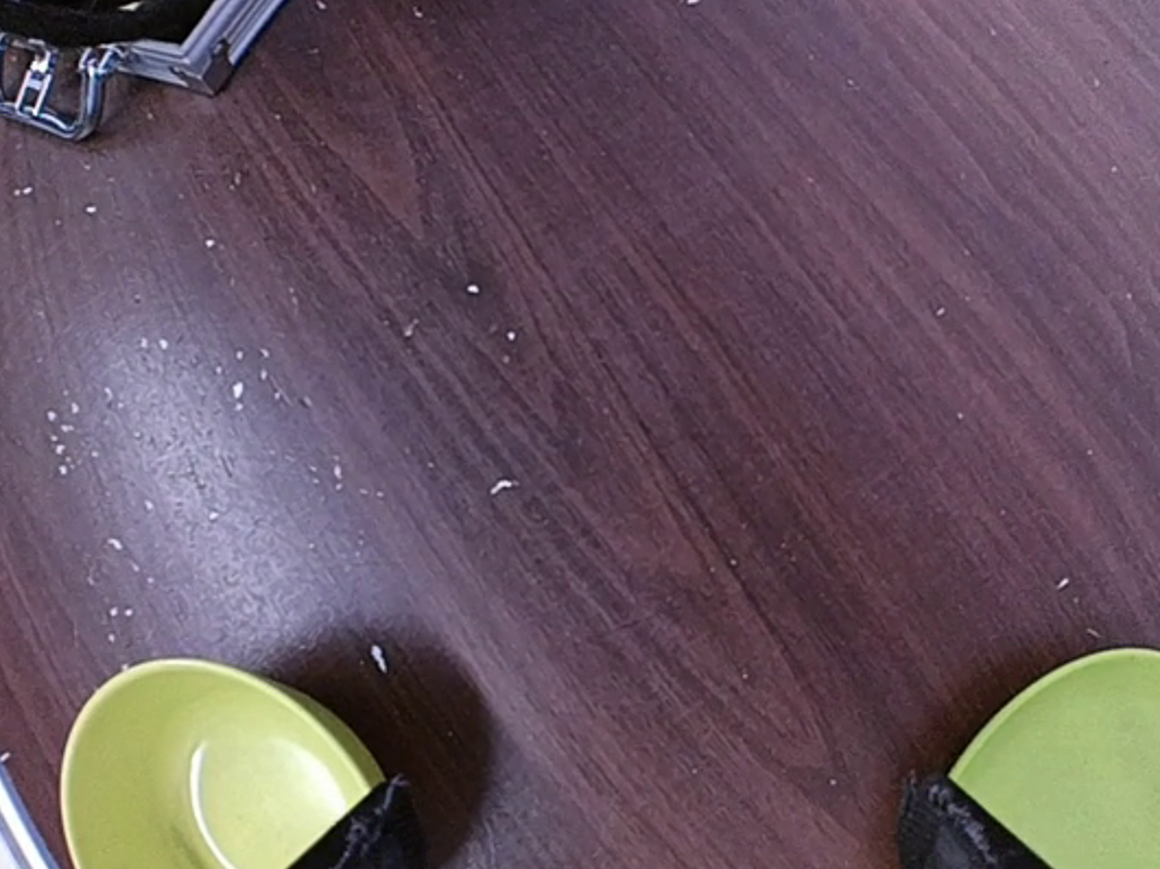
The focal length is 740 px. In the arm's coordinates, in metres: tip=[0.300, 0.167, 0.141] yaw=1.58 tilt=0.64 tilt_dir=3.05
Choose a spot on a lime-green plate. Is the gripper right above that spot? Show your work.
Lime-green plate: at (1110, 782)
Where the gripper would land: (634, 698)
Error right in the image ≈ 0.173 m
Error up in the image ≈ -0.050 m
Image right, in the arm's axes = (cos(yaw), sin(yaw)) = (cos(1.58), sin(1.58)) = (-0.009, 1.000)
Image up, in the arm's axes = (-sin(yaw), cos(yaw)) = (-1.000, -0.009)
Move = error right × image right + error up × image up = 0.173 × (-0.009, 1.000) + (-0.050) × (-1.000, -0.009) = (0.048, 0.173) m
Target = tip + move = (0.300, 0.167) + (0.048, 0.173) = (0.348, 0.340) m
Distance to move = √(0.048² + 0.173²) = 0.180 m
Lined up (within 0.02 m)? 0.180 ≥ 0.02, so no
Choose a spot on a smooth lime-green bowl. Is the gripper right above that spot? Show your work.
Smooth lime-green bowl: at (184, 804)
Where the gripper would land: (634, 698)
Error right in the image ≈ -0.153 m
Error up in the image ≈ -0.046 m
Image right, in the arm's axes = (cos(yaw), sin(yaw)) = (cos(1.58), sin(1.58)) = (-0.009, 1.000)
Image up, in the arm's axes = (-sin(yaw), cos(yaw)) = (-1.000, -0.009)
Move = error right × image right + error up × image up = -0.153 × (-0.009, 1.000) + (-0.046) × (-1.000, -0.009) = (0.047, -0.153) m
Target = tip + move = (0.300, 0.167) + (0.047, -0.153) = (0.347, 0.014) m
Distance to move = √(0.047² + (-0.153)²) = 0.160 m
Lined up (within 0.02 m)? 0.160 ≥ 0.02, so no
